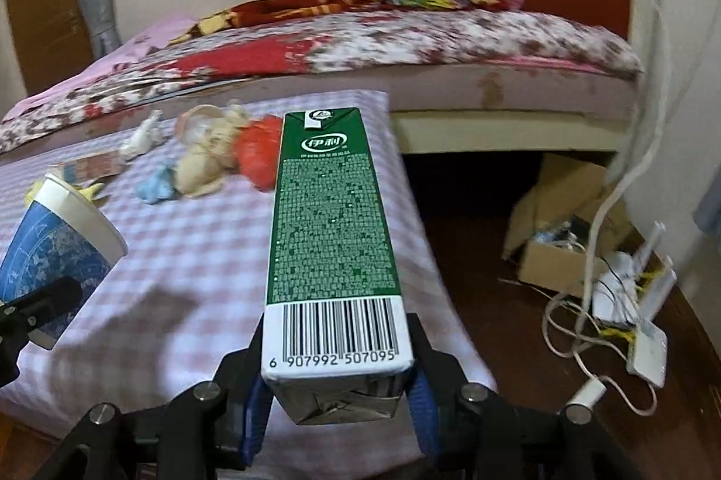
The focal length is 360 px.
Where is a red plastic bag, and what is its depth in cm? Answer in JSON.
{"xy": [260, 140], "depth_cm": 34.3}
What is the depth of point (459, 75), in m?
0.618
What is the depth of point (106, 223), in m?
0.166
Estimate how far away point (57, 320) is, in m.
0.145
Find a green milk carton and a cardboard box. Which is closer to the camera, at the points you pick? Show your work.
Green milk carton: pixel (338, 359), depth ≈ 7.9 cm
Cardboard box: pixel (568, 188), depth ≈ 79.9 cm
Compare the depths: 7.9 < 79.9
Closer: green milk carton
